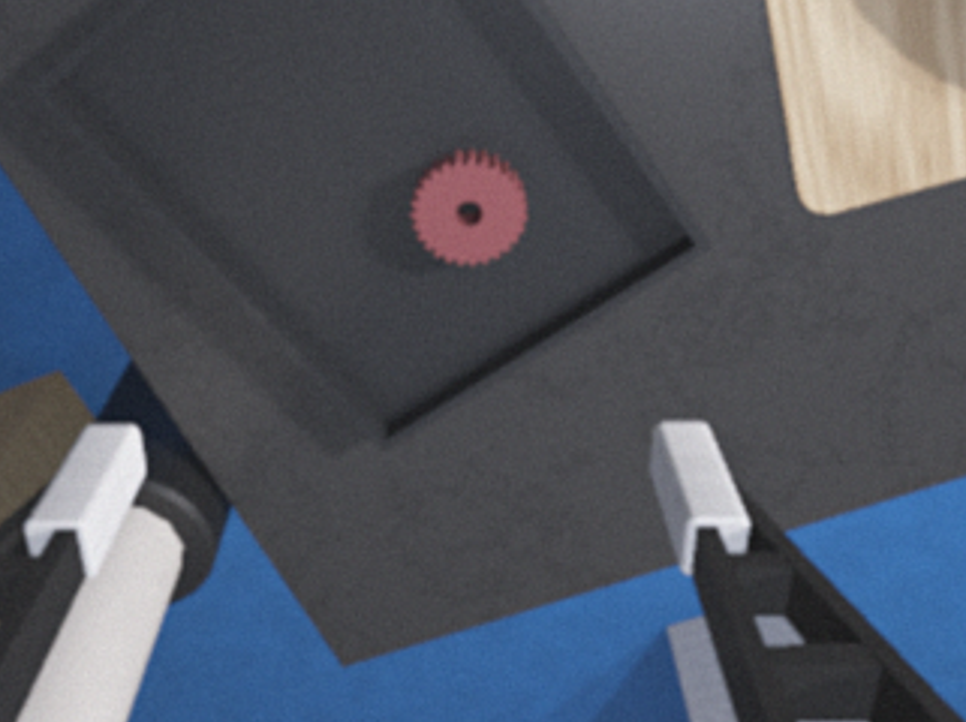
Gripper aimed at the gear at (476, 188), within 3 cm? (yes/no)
No
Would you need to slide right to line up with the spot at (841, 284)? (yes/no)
Yes
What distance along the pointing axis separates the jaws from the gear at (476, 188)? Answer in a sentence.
The axial distance from the jaws to the gear at (476, 188) is 23.5 cm.
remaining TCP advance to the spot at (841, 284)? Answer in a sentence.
Moving straight along its axis, the tool tip reaches the level of the spot at (841, 284) after 25.3 cm.
